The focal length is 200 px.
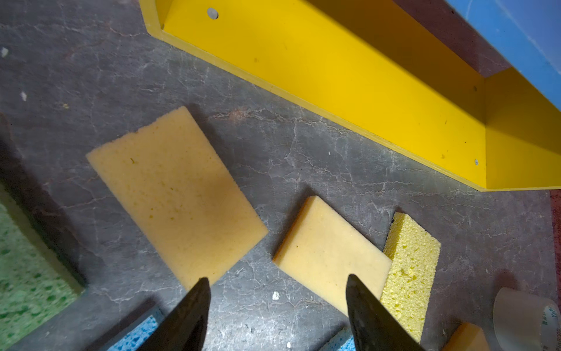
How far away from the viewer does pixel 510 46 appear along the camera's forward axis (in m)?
0.114

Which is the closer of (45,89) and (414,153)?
(45,89)

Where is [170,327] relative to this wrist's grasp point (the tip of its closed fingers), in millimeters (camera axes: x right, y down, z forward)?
(-35, -3, -28)

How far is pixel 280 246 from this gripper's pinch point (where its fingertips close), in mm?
95

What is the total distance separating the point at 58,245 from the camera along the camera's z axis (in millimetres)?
131

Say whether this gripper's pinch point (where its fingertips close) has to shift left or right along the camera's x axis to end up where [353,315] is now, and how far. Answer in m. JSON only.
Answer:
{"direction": "right", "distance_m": 0.034}

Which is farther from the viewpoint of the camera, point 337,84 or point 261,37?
point 337,84

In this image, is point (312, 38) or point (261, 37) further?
point (312, 38)

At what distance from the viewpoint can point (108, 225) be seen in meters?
0.144

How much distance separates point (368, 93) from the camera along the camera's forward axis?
0.239 metres

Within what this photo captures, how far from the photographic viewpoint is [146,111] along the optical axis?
0.527 feet

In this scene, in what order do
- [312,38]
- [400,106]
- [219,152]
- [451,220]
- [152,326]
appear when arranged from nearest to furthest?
1. [152,326]
2. [219,152]
3. [312,38]
4. [400,106]
5. [451,220]

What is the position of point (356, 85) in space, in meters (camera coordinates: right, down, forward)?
(0.092, -0.098, 0.233)

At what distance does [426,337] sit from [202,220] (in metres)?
0.311

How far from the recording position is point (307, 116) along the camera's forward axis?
217 millimetres

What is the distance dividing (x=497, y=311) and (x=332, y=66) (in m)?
0.433

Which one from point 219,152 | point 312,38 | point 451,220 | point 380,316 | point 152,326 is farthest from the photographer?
point 451,220

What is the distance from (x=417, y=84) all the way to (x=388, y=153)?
10.8 cm

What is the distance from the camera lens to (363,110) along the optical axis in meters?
0.234

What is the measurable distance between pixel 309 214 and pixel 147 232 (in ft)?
0.421

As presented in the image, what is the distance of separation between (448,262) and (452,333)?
3.43 inches

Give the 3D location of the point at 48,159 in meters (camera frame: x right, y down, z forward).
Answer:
(-0.157, -0.009, 0.134)

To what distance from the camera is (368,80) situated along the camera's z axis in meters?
0.241

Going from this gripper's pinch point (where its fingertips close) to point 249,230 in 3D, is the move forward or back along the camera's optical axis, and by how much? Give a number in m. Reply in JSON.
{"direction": "forward", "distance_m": 0.068}

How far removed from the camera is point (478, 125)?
0.336 metres

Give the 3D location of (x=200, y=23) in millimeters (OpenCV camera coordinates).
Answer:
(-68, -122, 171)

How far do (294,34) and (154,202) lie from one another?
0.196 meters
